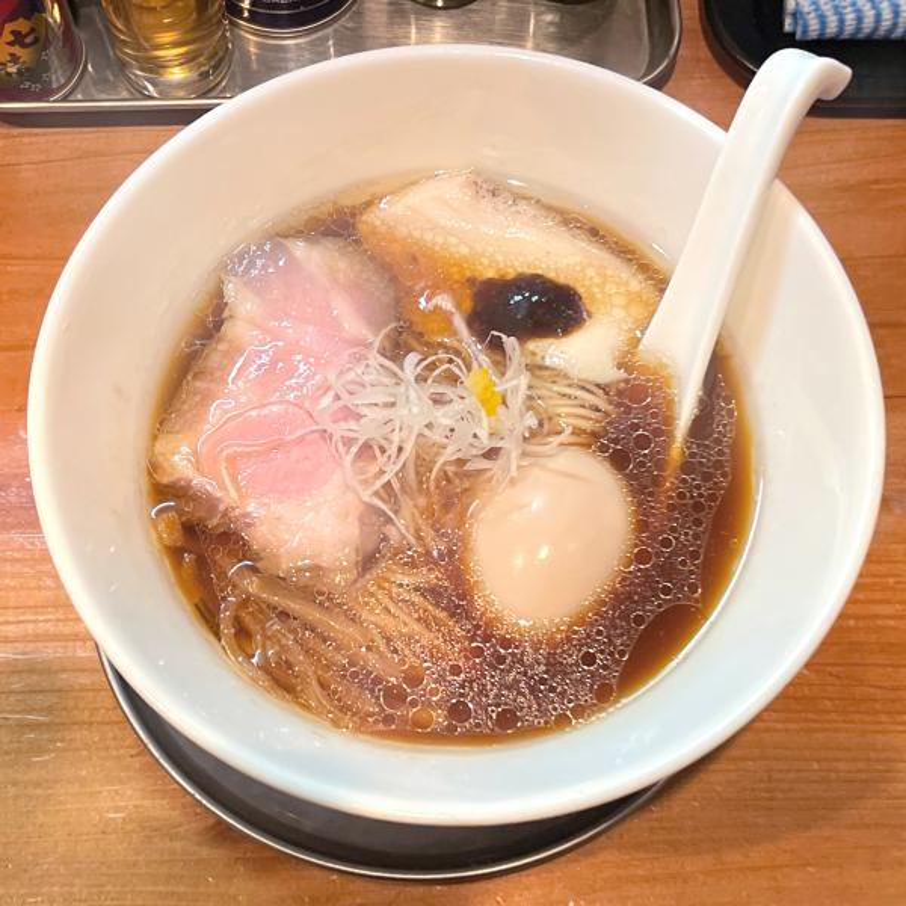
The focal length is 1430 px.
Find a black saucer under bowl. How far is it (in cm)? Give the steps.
Pixel: (352, 829)
Endpoints: (126, 716), (597, 834)
Size in the image = √((597 − 126)² + (834 − 716)²) = 486 px
Physical size ≈ 12.3 cm
Distance from the camera = focal length × physical size ÷ size in the image = 1430 × 12.3 ÷ 486 = 36.2 cm
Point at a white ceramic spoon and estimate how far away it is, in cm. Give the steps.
Pixel: (733, 218)
Endpoints: (675, 450), (799, 52)
Size in the image = √((799 − 675)² + (450 − 52)²) = 417 px
Physical size ≈ 11.1 cm
Distance from the camera = focal length × physical size ÷ size in the image = 1430 × 11.1 ÷ 417 = 38.1 cm
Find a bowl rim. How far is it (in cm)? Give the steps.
Pixel: (378, 799)
Endpoints: (33, 388), (849, 588)
Size in the image = √((849 − 33)² + (588 − 388)²) = 840 px
Physical size ≈ 19.1 cm
Distance from the camera = focal length × physical size ÷ size in the image = 1430 × 19.1 ÷ 840 = 32.5 cm
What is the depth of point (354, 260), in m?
0.430
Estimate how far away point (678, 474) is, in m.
0.404
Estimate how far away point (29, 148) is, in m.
0.476
